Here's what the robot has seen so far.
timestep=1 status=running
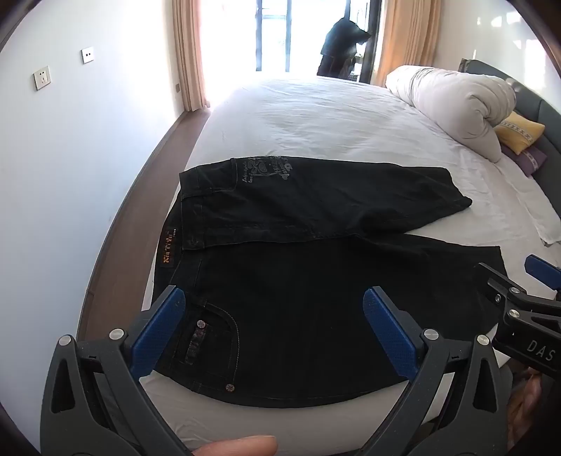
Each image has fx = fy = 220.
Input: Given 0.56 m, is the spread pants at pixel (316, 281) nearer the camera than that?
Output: yes
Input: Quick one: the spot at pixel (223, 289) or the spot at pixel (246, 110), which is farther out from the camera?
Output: the spot at pixel (246, 110)
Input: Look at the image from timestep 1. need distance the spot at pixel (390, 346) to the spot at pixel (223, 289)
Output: 0.230 m
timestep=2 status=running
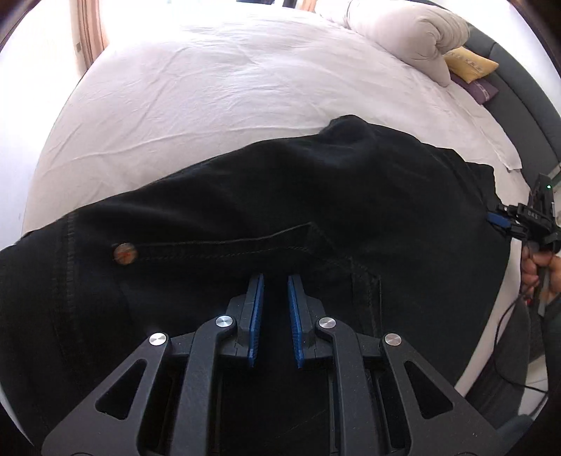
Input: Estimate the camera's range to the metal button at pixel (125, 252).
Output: 0.105 m
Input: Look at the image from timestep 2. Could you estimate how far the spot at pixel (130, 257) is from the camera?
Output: 0.106 m
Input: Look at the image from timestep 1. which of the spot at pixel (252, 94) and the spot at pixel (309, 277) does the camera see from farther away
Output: the spot at pixel (252, 94)
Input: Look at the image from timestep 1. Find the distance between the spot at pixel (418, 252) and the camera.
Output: 0.317 m
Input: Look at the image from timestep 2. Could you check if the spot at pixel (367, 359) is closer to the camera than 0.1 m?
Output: yes
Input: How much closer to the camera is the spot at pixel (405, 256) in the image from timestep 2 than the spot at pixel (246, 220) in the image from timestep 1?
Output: 0.197 m
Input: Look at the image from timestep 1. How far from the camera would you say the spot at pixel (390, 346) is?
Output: 0.076 m
